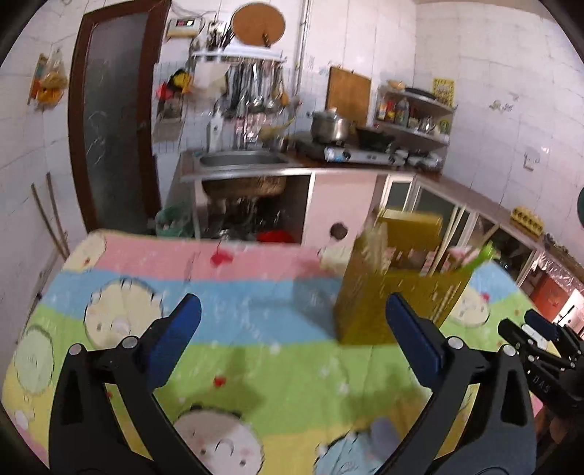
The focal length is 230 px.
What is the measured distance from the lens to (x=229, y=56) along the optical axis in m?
0.99

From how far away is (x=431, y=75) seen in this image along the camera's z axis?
1.51 m

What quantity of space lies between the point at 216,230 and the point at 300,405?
1.26 m

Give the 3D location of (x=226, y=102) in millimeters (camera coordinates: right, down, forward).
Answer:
(-403, -799, 1183)

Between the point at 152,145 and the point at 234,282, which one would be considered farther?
the point at 152,145

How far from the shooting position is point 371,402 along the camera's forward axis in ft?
0.63

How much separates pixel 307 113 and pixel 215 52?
0.80 meters

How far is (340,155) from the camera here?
1184mm

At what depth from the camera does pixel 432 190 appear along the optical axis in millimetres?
1354

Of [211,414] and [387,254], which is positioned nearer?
[211,414]

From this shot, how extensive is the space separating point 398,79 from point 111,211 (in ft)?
8.87

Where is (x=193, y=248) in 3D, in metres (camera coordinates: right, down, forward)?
(-0.187, 0.029, 0.402)

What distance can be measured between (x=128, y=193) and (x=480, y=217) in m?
2.32

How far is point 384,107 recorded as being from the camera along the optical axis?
65.59 inches

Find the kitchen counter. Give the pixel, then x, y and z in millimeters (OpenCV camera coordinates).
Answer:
[255, 171], at (-156, -262, 934)

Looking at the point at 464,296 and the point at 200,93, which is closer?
the point at 464,296

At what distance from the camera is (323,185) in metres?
1.21

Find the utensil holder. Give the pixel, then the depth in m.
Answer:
[368,307], 0.230 m

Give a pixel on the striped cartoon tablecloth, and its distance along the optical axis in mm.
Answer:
(255, 292), 329 mm

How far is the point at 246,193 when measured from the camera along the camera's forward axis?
106.7 centimetres
